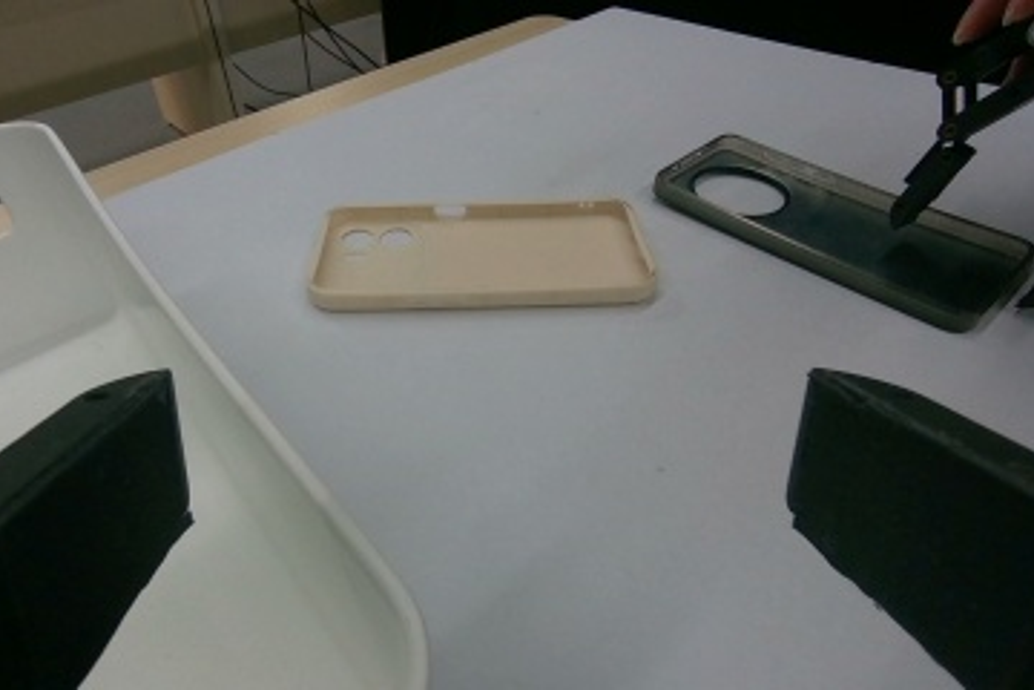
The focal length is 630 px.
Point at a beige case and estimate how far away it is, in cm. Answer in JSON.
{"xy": [483, 254], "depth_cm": 32.8}
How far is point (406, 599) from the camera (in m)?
0.102
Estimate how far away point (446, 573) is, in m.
0.200
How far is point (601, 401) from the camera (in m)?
0.251
